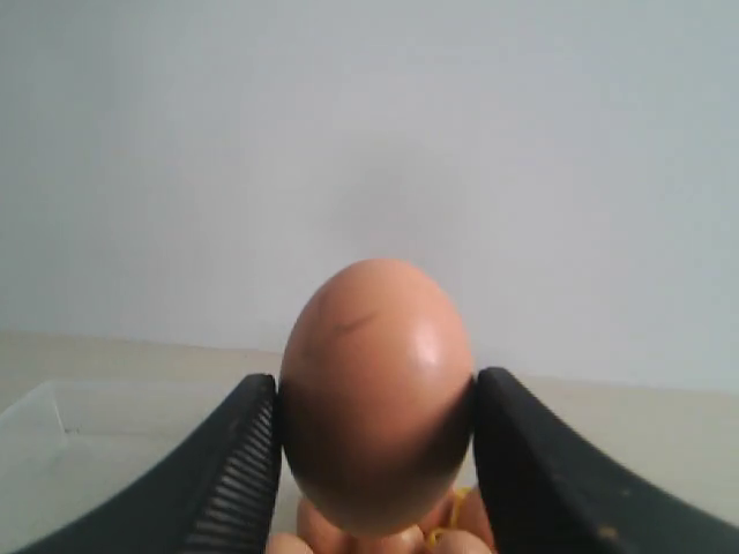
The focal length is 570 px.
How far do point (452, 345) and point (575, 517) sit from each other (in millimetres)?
45

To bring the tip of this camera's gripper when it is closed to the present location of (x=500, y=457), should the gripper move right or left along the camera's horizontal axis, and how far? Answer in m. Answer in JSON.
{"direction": "right", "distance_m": 0.022}

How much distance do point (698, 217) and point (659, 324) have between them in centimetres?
11.7

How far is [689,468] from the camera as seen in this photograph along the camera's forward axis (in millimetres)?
499

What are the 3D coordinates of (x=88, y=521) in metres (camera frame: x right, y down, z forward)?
(-0.034, 0.032, 0.069)

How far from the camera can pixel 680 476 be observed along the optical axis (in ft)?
1.608

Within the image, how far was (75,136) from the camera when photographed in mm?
689

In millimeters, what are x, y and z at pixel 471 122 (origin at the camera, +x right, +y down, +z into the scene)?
(100, -129, 552)

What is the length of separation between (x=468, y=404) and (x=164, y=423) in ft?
1.705

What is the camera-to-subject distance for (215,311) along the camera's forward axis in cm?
73.3

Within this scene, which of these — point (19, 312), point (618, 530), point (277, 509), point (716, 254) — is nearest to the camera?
point (618, 530)

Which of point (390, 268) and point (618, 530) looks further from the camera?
point (390, 268)

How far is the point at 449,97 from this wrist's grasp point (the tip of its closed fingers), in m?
0.474

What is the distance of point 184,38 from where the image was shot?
60.4 centimetres

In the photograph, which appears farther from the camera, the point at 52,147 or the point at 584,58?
the point at 52,147

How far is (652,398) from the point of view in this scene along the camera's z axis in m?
0.600

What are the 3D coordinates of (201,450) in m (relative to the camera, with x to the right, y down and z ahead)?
(-0.025, 0.029, 0.086)

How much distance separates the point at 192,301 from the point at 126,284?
9.5cm

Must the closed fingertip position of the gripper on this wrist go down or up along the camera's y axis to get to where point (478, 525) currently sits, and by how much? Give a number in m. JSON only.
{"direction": "down", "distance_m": 0.142}

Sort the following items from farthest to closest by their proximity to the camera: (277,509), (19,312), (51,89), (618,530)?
(19,312), (51,89), (277,509), (618,530)

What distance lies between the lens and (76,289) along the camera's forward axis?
78.1 cm

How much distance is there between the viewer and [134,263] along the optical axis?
738mm

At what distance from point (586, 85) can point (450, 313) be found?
18.34 inches

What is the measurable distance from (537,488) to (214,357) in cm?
69.9

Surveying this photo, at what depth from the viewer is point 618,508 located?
6.9 cm

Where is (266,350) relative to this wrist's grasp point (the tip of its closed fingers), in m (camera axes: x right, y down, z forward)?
(-0.133, 0.088, 0.615)
